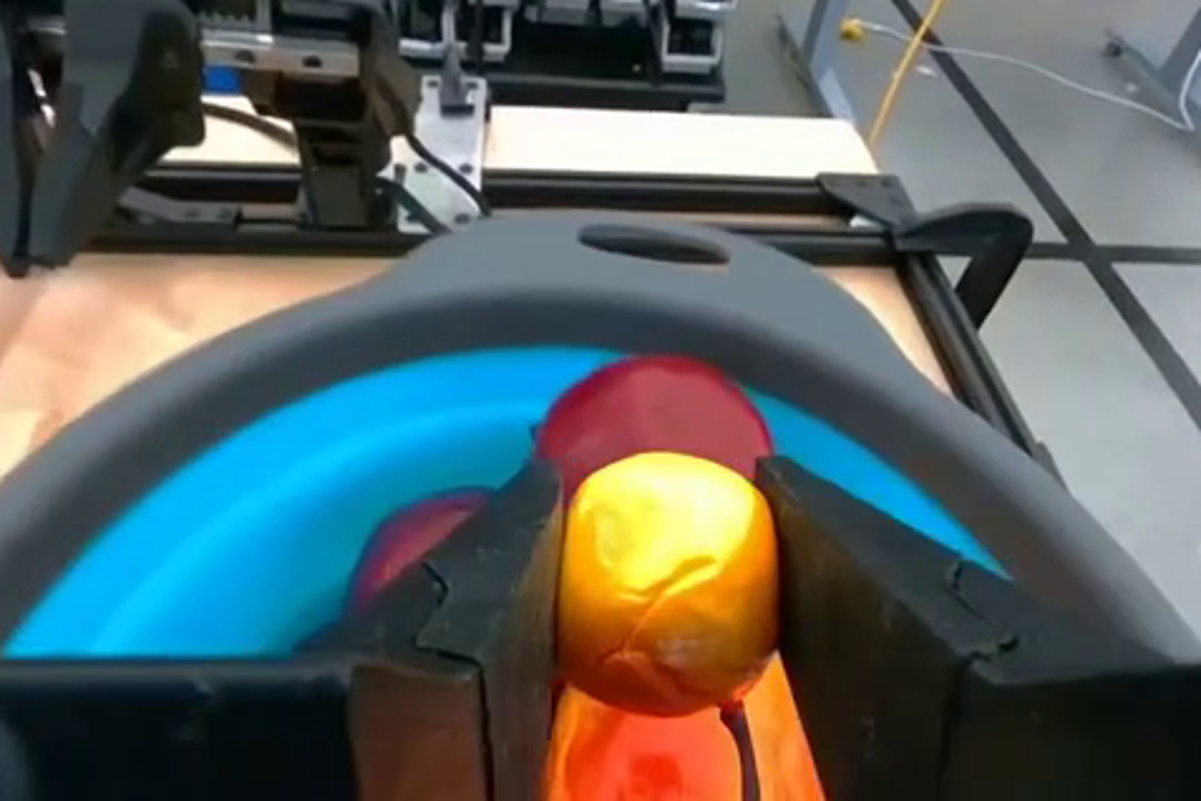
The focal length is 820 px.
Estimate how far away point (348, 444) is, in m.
0.166
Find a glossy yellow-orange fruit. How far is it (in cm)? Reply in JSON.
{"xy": [668, 557], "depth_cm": 8.7}
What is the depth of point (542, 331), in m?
0.171
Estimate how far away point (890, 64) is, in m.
2.614
